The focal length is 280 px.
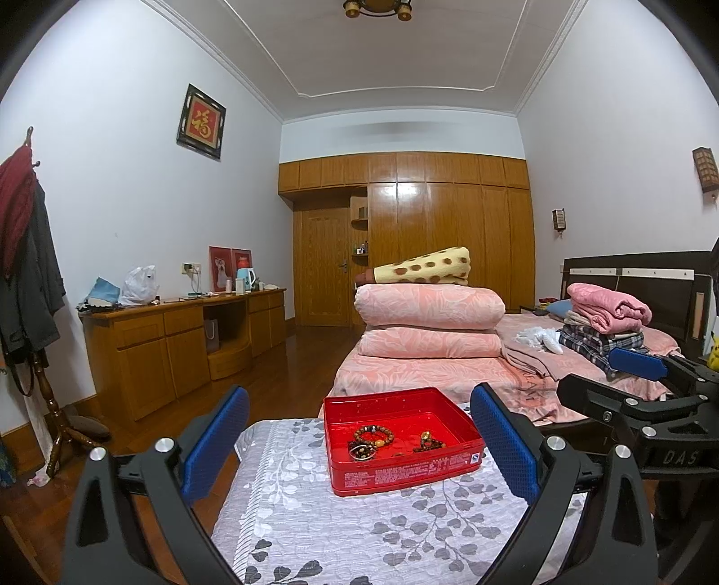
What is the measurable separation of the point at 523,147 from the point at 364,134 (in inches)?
91.99

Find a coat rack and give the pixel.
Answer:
[44, 390]

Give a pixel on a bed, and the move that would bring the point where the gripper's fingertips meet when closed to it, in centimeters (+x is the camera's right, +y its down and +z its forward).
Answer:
(432, 369), offset (28.0, 21.0, 89.7)

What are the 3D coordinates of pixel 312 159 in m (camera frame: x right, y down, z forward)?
(-0.670, -2.078, 3.487)

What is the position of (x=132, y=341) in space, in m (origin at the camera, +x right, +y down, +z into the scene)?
(-1.202, 0.187, 1.084)

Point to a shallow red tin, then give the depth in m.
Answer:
(445, 473), 0.354 m

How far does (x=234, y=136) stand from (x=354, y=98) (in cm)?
171.4

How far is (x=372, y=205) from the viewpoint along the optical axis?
11.228ft

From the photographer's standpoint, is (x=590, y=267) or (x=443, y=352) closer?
(x=443, y=352)

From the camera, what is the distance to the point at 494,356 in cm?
108.3

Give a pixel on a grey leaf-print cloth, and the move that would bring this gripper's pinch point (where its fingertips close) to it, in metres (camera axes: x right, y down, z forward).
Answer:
(342, 531), offset (-0.022, 0.248, 0.131)

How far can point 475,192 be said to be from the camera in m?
3.192

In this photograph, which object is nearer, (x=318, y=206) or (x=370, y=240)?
(x=370, y=240)

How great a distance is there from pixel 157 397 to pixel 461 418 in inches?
63.02

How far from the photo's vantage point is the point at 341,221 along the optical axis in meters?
3.966

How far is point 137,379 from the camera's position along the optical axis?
109.4cm

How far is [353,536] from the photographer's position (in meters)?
0.252

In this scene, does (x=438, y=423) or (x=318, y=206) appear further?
(x=318, y=206)

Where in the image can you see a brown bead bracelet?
(373, 433)

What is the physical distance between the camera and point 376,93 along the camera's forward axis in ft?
9.449

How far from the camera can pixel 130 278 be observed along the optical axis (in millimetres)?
1178

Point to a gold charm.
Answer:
[428, 442]

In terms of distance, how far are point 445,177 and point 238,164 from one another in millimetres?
2576
